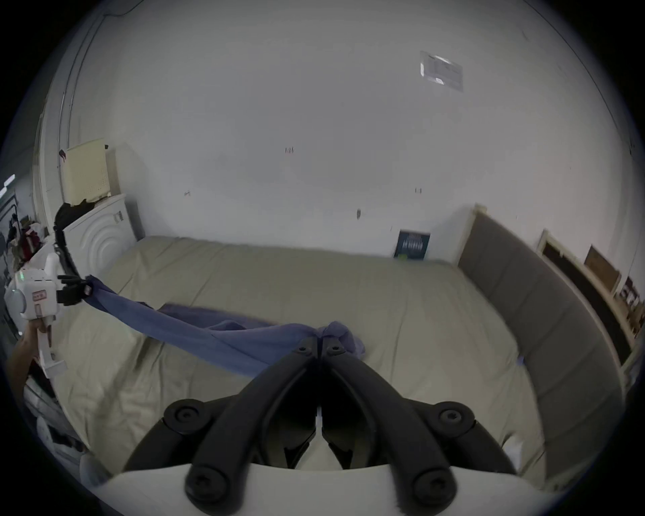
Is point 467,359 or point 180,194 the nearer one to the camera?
point 467,359

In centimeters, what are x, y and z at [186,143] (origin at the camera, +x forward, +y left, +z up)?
(74.8, 75.1, 63.0)

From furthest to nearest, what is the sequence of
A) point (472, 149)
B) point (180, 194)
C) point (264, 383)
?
point (180, 194)
point (472, 149)
point (264, 383)

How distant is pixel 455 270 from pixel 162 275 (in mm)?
1354

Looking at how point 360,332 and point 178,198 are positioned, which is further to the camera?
point 178,198

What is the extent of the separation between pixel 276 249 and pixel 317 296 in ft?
1.257

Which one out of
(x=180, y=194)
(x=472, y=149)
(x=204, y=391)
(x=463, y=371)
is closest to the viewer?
(x=204, y=391)

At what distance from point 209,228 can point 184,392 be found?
918 millimetres

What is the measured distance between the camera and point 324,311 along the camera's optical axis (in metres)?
0.578

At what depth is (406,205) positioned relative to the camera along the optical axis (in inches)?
32.97

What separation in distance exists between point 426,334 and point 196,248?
3.570 feet

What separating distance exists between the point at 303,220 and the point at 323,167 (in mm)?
273

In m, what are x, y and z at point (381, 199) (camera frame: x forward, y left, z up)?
(0.839, -0.275, 0.275)

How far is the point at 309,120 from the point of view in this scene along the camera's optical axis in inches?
26.97

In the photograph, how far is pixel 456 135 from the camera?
24.45 inches

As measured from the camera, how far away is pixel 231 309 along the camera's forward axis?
0.552 m

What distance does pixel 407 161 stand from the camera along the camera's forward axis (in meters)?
0.732

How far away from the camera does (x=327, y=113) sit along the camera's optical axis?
0.662 metres

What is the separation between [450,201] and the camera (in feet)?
2.597

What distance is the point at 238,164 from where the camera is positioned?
31.69 inches

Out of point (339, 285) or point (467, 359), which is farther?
point (339, 285)

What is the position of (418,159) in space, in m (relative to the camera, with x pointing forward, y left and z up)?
(0.719, -0.433, 0.447)

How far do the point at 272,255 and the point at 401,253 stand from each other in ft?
2.176
